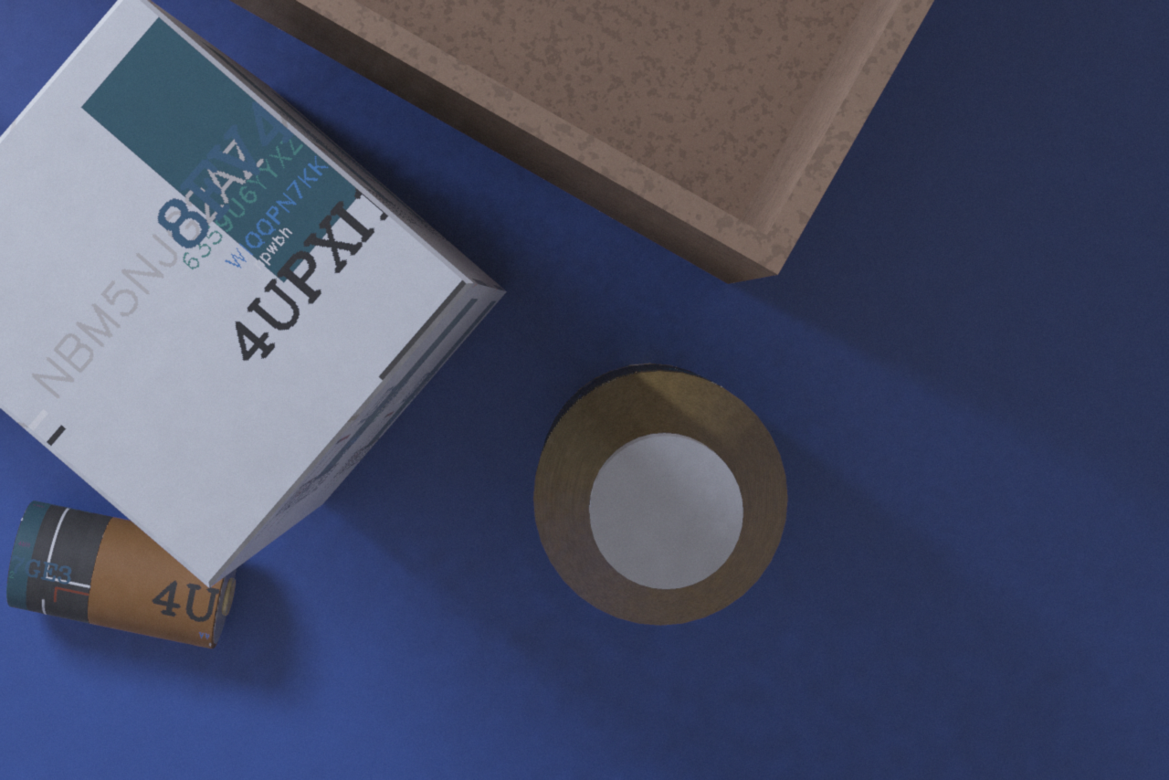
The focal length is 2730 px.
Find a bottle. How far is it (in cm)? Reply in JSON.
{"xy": [658, 495], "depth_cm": 53.3}
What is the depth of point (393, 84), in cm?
61.1
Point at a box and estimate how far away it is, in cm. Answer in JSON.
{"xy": [208, 291], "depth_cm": 46.0}
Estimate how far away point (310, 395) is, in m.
0.461
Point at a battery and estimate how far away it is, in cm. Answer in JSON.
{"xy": [111, 577], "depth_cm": 63.9}
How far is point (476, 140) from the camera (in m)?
0.658
